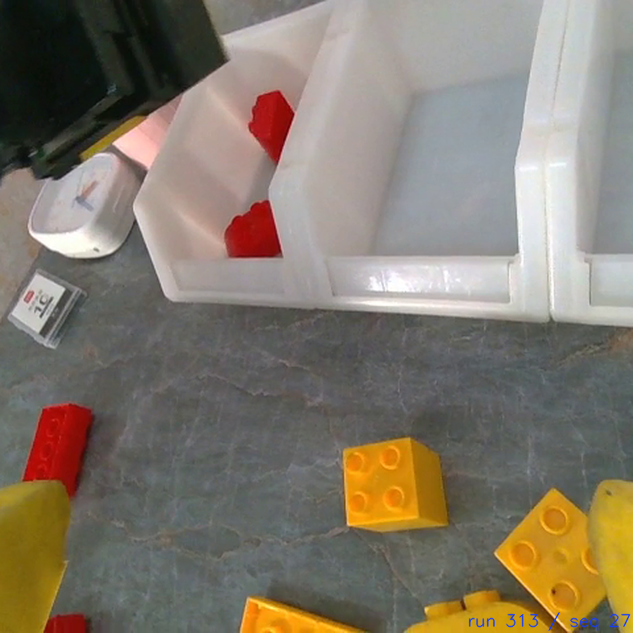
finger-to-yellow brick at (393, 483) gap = 12 cm
